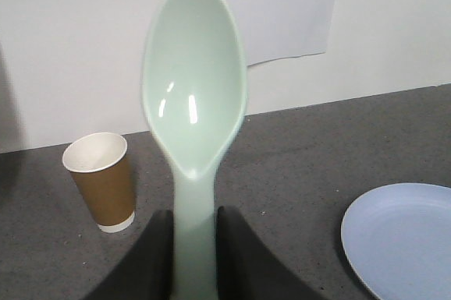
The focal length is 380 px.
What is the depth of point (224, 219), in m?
0.107
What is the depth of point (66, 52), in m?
0.683
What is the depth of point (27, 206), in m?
0.642
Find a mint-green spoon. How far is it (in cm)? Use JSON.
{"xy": [195, 66], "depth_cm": 13.6}
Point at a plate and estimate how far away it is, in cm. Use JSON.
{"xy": [396, 227], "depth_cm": 50.8}
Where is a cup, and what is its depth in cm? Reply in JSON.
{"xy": [97, 185], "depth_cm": 50.3}
